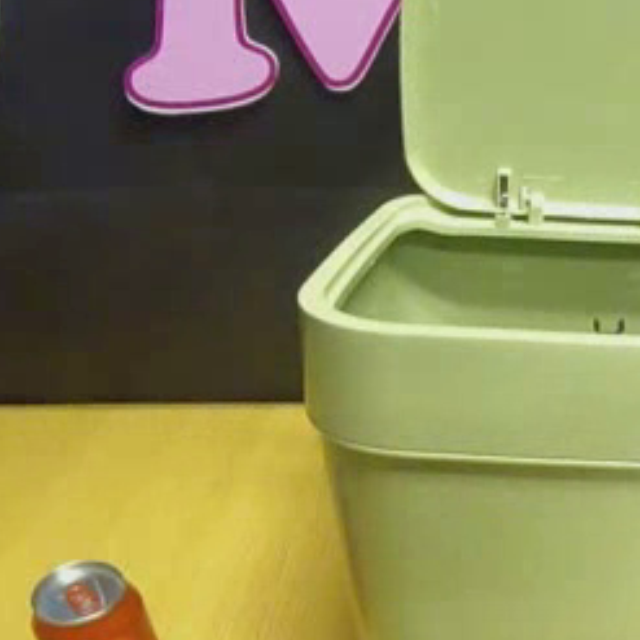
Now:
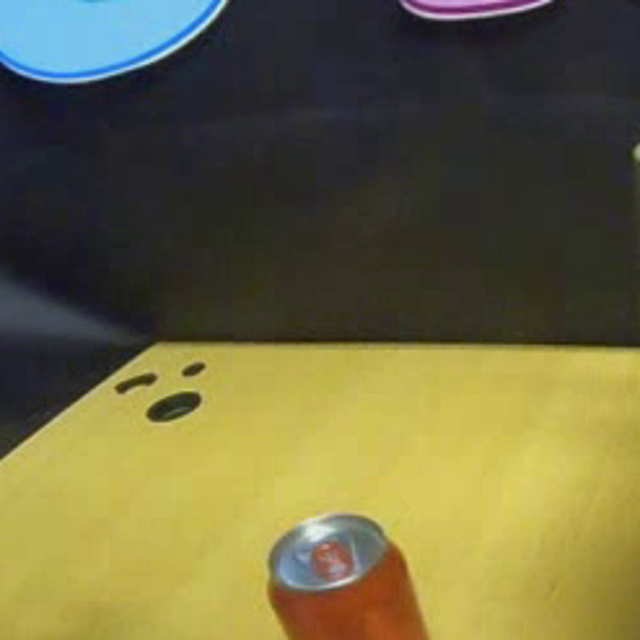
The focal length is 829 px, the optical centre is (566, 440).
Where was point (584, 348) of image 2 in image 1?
[280, 405]
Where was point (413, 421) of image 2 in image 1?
[127, 476]
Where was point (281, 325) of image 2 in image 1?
[3, 387]
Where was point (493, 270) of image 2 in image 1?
[193, 335]
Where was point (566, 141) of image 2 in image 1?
[262, 225]
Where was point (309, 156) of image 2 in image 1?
[34, 231]
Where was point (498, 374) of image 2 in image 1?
[200, 430]
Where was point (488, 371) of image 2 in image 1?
[190, 427]
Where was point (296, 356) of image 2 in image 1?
[17, 416]
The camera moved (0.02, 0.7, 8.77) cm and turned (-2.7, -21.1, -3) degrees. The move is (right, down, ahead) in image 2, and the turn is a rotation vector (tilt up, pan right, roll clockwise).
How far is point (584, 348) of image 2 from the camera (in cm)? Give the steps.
In image 1: (280, 405)
Lens distortion: too large to triangulate
Depth by eye ≈ 72.9 cm
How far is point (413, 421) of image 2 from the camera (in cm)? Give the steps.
In image 1: (127, 476)
Lens distortion: too large to triangulate
Depth by eye ≈ 66.2 cm
